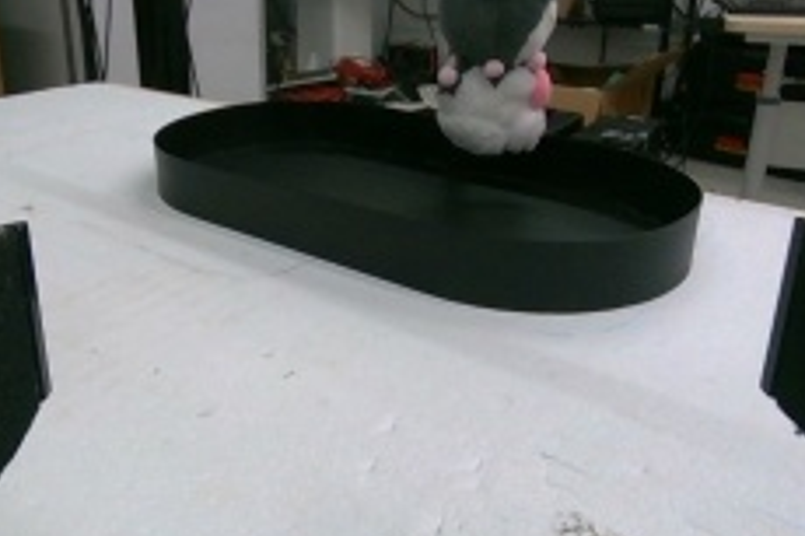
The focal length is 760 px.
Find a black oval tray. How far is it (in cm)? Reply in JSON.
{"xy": [299, 166], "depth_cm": 47.1}
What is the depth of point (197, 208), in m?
0.384
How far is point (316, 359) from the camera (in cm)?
25.8
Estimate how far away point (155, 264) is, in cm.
33.6
